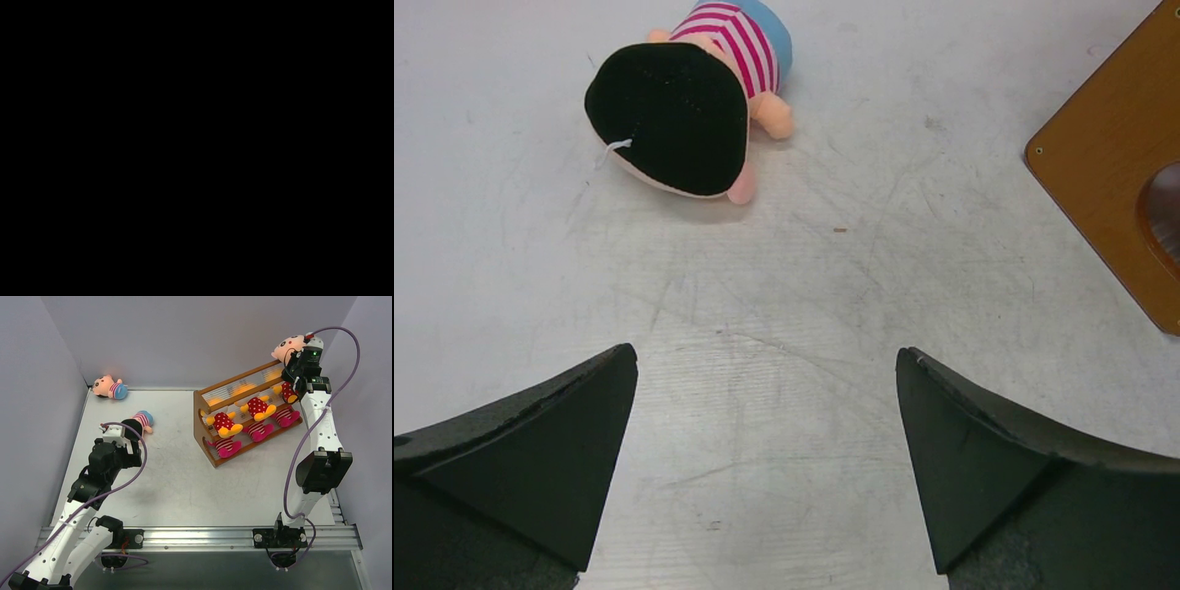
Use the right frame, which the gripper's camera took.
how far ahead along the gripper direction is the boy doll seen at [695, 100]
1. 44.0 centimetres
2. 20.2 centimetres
2

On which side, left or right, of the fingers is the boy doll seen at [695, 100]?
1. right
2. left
2

